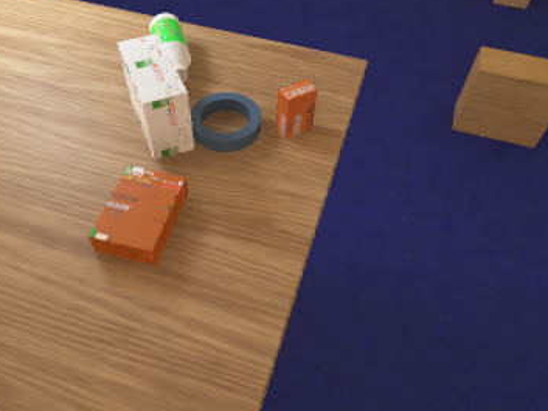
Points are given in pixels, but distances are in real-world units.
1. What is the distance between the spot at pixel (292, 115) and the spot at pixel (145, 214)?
About 10.2 inches.
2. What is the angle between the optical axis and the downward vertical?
About 37°.
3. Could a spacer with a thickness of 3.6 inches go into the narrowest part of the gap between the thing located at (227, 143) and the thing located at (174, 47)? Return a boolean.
False
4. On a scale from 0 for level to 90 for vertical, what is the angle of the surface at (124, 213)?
About 0°.
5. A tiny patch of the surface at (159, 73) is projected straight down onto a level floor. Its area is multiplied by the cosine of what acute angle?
About 0°.
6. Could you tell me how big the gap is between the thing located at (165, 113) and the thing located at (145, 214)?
About 1.7 inches.
